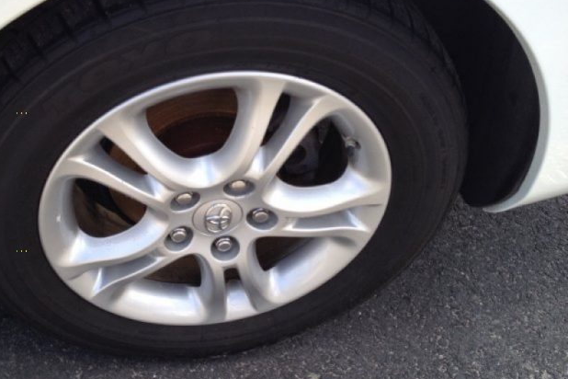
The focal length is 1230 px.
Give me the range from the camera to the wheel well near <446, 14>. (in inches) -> ~62.5 inches
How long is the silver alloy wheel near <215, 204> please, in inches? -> ~17.7 inches
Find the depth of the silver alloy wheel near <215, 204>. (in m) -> ~1.542 metres
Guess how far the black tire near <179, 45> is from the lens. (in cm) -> ~138.3 centimetres
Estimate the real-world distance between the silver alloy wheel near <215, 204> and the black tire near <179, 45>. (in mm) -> ~243 millimetres
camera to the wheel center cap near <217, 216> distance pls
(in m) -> ~1.552 metres
